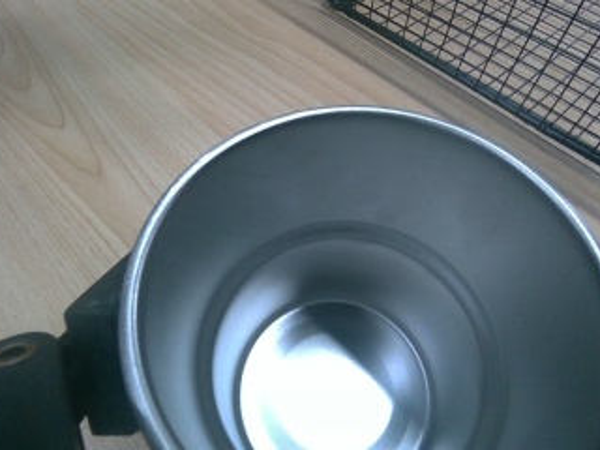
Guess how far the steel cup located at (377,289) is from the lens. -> 4in
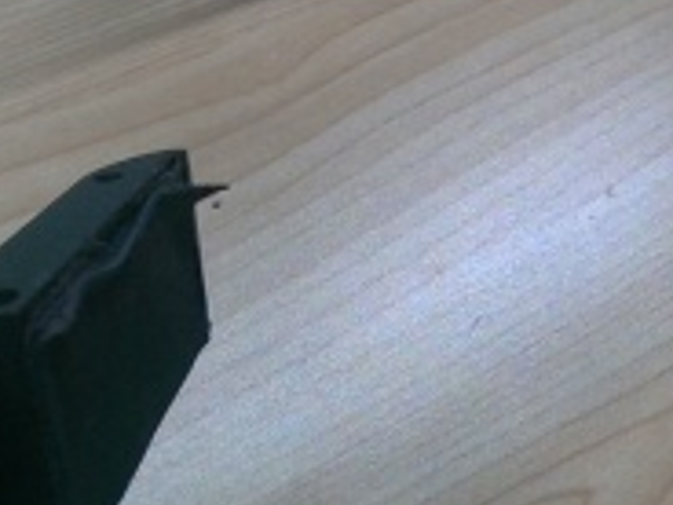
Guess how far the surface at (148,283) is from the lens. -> 4in
